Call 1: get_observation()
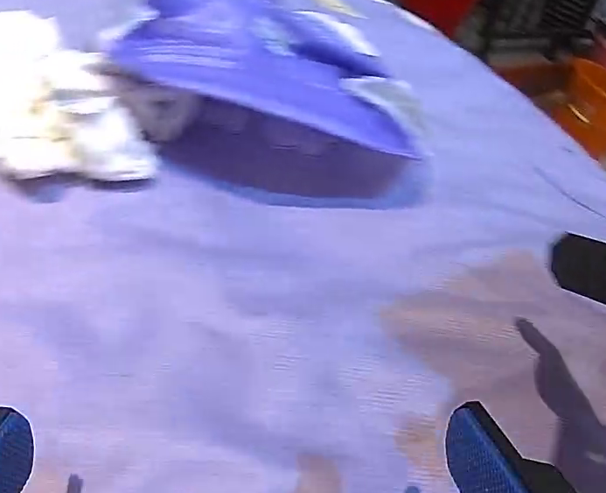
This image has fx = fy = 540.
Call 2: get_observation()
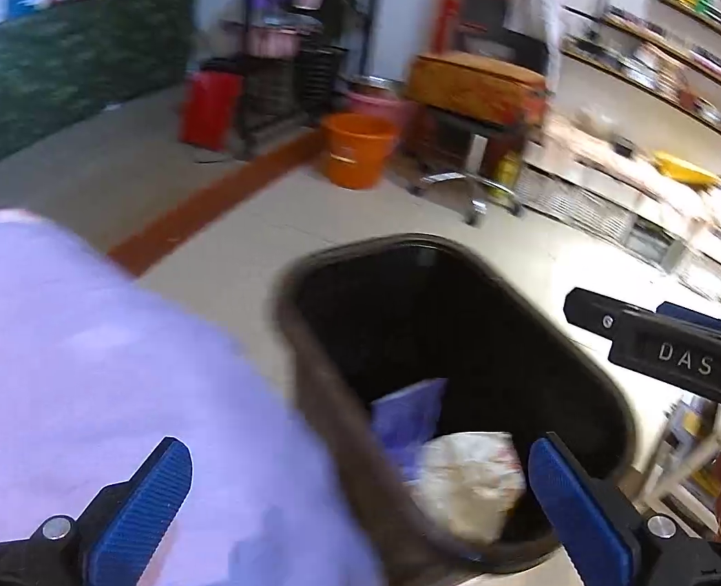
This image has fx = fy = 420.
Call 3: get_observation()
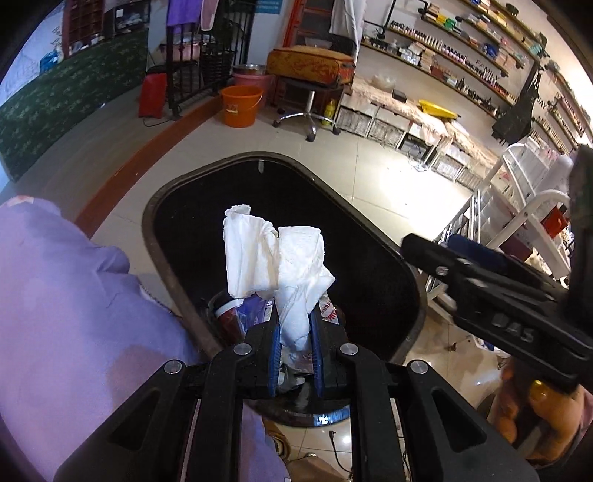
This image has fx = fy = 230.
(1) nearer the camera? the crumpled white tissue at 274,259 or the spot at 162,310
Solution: the crumpled white tissue at 274,259
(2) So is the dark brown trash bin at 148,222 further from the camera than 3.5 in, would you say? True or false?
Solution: true
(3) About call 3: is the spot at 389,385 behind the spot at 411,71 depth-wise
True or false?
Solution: false
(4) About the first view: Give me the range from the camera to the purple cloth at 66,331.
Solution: about 6.5 in
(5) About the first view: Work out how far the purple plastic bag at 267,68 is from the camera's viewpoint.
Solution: about 8.9 in
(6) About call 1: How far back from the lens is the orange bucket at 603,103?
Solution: about 57.7 in
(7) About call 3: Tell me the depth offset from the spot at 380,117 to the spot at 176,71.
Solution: about -19.6 in
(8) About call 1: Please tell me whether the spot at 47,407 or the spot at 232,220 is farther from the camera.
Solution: the spot at 232,220
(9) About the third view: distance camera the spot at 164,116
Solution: about 43.2 in
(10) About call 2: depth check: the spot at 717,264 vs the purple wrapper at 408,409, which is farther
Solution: the spot at 717,264
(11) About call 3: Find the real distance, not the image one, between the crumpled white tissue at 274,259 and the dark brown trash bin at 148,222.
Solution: about 5.7 in
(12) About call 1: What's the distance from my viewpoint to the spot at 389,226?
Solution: about 9.2 in
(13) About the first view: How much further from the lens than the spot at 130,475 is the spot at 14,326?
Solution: about 0.9 in
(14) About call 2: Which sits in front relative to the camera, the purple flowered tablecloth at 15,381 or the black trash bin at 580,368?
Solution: the purple flowered tablecloth
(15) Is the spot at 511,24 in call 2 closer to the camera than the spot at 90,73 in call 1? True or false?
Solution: false
